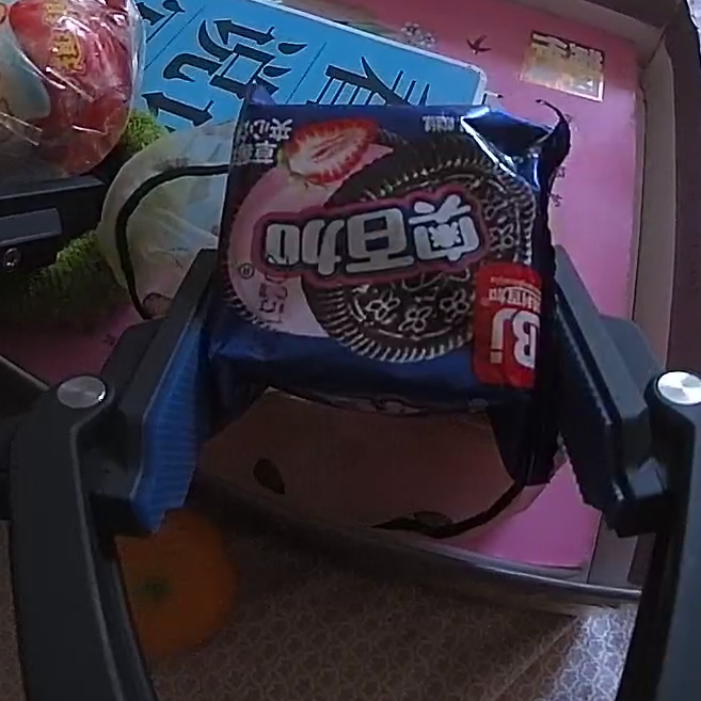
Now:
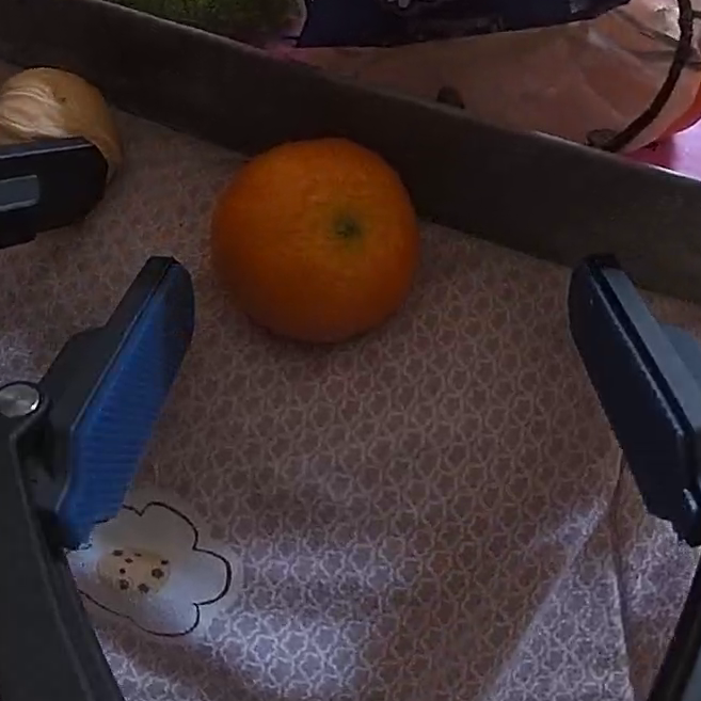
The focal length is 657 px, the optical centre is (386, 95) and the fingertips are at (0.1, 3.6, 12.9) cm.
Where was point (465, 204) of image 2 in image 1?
[284, 541]
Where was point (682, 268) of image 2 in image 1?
[520, 606]
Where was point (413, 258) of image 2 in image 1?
[233, 579]
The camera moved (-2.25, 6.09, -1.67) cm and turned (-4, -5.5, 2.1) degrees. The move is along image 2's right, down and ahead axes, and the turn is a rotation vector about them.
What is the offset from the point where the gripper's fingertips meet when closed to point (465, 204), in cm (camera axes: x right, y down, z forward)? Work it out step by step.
Match in image 1: (284, 541)
Lens distortion: too large to triangulate
Depth by eye ~ 13.5 cm
Right of the camera = (x - centre x) * depth / focal length = (465 - 386) * 13.5 / 657 = 1.6 cm
Down from the camera = (y - centre y) * depth / focal length = (204 - 95) * 13.5 / 657 = 2.2 cm
Offset = (right, down, depth) - fingertips = (1.6, 2.2, 13.5) - (0.1, 3.6, 12.9) = (1.5, -1.4, 0.6) cm
Between the fingers? maybe
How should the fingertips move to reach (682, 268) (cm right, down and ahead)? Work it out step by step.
Match in image 1: (520, 606)
Lens distortion: too large to triangulate
Depth by eye ~ 12.6 cm
Right of the camera ~ 6.3 cm
Down from the camera ~ 3.7 cm
Offset = (right, down, depth) - fingertips = (6.3, 3.7, 12.6) - (0.1, 3.6, 12.9) = (6.2, 0.1, -0.3) cm
Between the fingers? no
